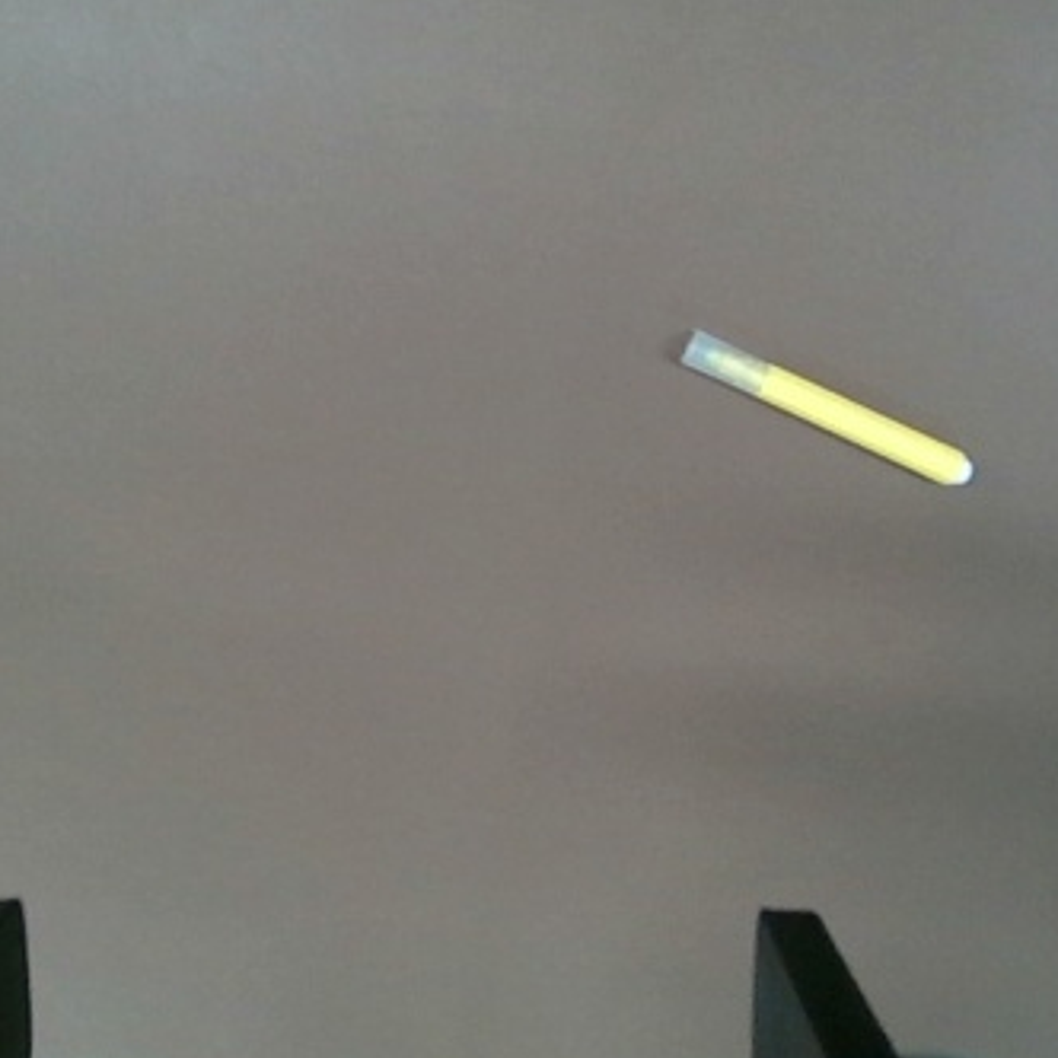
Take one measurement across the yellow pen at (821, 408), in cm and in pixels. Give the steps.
Physical size ≈ 13.7 cm
Opposite edges: (683, 345), (970, 477)
Size in pixels = √((970 − 683)² + (477 − 345)²) = 316 px
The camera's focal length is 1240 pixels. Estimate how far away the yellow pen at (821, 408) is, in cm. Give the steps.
Depth = focal length × physical size / size in pixels = 1240 × 13.7 / 316 = 53.8 cm
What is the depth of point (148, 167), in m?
0.529
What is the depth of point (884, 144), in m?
0.505
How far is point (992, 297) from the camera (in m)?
0.516
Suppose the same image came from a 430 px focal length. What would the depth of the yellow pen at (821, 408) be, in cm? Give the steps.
Depth = focal length × physical size / size in pixels = 430 × 13.7 / 316 = 18.6 cm
